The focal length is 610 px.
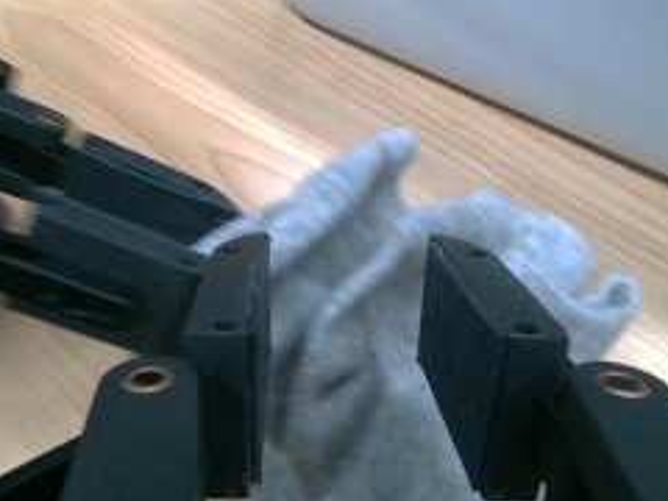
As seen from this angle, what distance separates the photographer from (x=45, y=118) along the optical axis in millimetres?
125

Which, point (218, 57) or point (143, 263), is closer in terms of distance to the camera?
point (143, 263)

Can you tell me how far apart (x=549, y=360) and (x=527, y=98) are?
12.7cm

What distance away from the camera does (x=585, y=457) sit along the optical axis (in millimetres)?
63

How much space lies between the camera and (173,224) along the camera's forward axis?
130 mm

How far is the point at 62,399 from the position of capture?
0.15 m

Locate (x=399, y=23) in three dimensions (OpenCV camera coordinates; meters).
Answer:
(0.020, -0.071, 0.192)

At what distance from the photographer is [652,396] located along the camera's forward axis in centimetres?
6.7

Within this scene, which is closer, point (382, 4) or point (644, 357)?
point (644, 357)

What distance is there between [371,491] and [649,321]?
8.5cm

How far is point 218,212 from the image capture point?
0.429 ft

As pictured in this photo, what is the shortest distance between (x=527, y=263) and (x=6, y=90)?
0.13m

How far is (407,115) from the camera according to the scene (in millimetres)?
196

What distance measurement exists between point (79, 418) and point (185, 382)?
0.10 meters

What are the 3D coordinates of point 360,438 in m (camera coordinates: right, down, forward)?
(0.005, 0.036, 0.115)

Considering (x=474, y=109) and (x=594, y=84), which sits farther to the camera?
(x=474, y=109)

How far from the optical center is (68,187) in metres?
0.12
